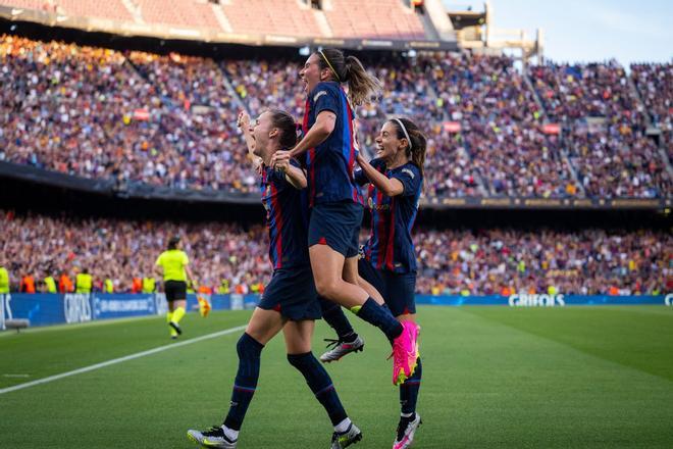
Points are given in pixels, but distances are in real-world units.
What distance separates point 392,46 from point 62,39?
62.7 ft

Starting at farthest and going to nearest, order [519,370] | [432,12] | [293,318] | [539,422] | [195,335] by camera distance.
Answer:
1. [432,12]
2. [195,335]
3. [519,370]
4. [539,422]
5. [293,318]

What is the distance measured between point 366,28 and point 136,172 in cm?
1989

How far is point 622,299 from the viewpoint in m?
47.0

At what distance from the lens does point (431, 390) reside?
384 inches

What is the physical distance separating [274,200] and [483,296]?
134ft

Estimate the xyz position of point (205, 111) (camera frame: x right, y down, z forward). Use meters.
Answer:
(-7.14, -6.14, 49.22)

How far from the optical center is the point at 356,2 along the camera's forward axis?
58781 millimetres

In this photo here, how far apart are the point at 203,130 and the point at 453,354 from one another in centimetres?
3523

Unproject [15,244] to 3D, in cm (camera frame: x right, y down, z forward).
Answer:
(-1183, 73, 3331)

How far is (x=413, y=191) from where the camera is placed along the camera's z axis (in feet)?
22.7

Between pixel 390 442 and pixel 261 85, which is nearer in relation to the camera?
pixel 390 442

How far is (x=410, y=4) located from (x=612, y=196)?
769 inches

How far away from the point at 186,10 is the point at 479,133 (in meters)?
18.8

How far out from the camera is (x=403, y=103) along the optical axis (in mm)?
52969

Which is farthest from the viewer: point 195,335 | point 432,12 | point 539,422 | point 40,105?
point 432,12

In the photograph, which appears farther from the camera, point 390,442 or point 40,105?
point 40,105

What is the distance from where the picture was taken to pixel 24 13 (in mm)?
43156

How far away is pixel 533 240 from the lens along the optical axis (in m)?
51.2

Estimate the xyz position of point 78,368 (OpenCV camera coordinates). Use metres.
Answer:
(-3.50, 1.95, 12.23)

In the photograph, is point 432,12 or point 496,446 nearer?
point 496,446

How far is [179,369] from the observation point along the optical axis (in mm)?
12047

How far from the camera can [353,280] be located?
21.1 feet
